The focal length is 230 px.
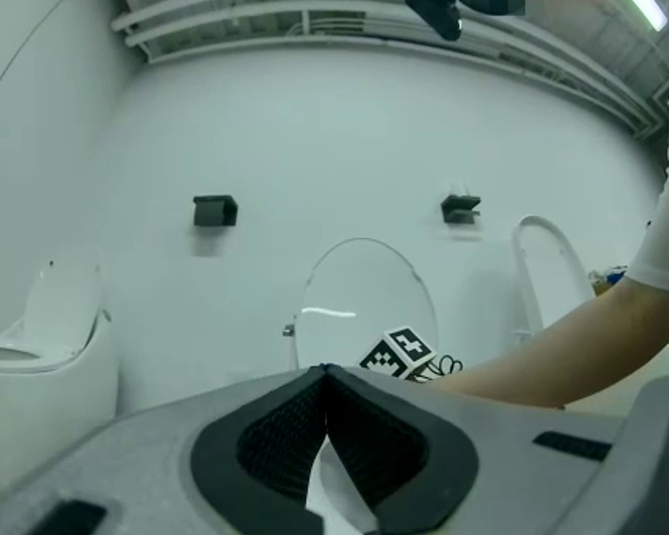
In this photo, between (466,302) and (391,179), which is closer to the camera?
(466,302)

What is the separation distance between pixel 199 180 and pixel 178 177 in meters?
0.130

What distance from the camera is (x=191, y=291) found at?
2.916ft

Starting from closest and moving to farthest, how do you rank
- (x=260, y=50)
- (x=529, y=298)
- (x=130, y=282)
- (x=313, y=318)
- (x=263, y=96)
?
(x=313, y=318) < (x=529, y=298) < (x=130, y=282) < (x=263, y=96) < (x=260, y=50)

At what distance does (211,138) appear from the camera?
1075mm

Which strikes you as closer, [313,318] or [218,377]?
[313,318]

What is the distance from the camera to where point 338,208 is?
101.4cm

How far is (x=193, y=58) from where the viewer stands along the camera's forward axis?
127.1cm

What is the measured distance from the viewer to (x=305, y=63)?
127.0cm

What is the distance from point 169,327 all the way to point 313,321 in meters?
0.696

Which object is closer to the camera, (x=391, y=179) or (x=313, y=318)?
(x=313, y=318)

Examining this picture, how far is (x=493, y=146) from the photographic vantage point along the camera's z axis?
1191 mm

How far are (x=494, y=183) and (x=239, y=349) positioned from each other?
148.1 cm

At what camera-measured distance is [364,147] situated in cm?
110.6

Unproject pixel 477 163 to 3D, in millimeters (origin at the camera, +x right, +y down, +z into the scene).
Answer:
(803, -562, 1143)

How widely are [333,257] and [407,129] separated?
3.212 ft

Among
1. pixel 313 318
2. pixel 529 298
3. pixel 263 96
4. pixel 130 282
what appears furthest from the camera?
pixel 263 96

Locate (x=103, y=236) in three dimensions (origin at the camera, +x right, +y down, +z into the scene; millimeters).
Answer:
(-1197, -139, 909)

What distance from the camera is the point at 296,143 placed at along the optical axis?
1.089 metres

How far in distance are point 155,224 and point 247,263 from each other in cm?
53.3

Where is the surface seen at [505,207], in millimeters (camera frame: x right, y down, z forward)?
(909, -302, 1088)

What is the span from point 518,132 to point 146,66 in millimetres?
2998

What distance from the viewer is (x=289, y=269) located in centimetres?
93.7
